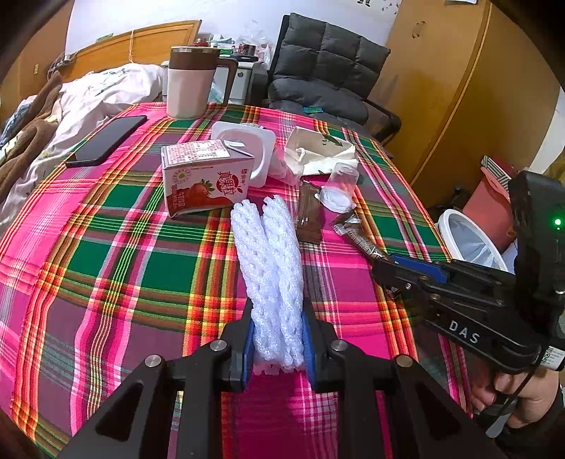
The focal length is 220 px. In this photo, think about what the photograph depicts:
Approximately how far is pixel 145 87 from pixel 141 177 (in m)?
0.822

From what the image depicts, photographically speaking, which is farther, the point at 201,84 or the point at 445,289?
the point at 201,84

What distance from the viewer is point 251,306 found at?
0.101m

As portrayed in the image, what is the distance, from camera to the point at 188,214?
0.564 ft

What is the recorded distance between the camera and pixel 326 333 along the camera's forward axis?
3.43 inches

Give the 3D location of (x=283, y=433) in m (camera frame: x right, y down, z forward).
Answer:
(0.002, 0.104, 0.087)

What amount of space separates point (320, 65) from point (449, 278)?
856 millimetres

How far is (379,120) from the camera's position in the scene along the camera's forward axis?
69.8 centimetres

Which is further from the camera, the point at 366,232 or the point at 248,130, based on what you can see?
the point at 366,232

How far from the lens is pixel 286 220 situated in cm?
13.5

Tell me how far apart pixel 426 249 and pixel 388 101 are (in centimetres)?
88.6

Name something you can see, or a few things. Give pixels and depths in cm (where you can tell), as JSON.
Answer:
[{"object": "phone", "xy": [105, 141]}, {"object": "white foam fruit net", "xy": [268, 261]}, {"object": "strawberry milk carton", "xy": [207, 176], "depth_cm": 15.4}, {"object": "plaid tablecloth", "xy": [123, 254], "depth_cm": 13.3}]

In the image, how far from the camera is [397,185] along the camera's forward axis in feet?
1.013

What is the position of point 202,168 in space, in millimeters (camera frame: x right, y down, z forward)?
(-57, -58, 145)

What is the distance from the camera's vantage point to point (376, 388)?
0.061 metres

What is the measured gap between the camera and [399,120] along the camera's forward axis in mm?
614

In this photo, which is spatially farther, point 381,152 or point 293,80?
point 293,80

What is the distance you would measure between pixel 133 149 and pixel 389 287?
1.092ft
